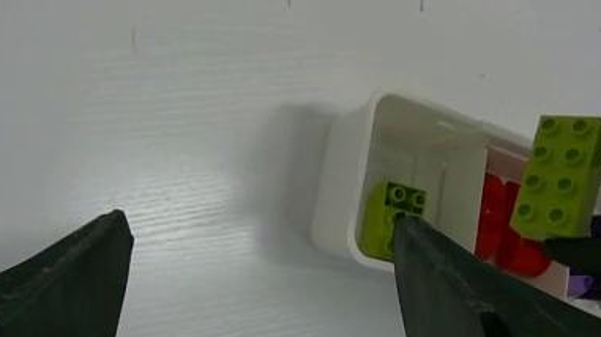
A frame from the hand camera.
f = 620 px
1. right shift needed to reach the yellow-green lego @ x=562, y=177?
yep
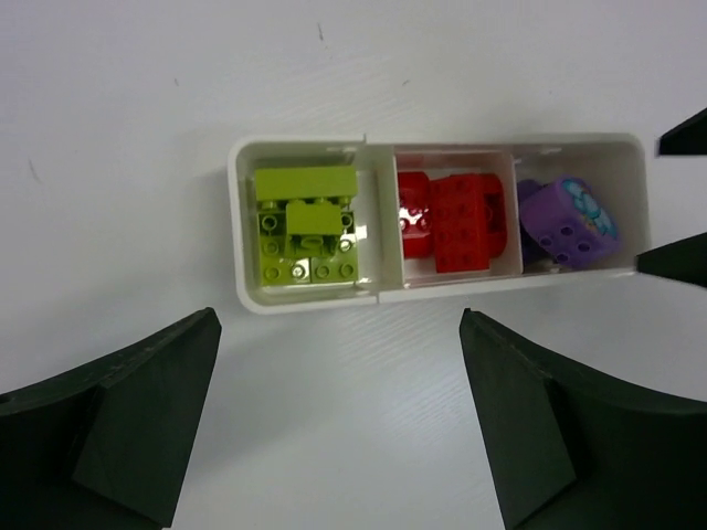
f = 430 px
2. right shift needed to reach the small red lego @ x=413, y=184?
yep
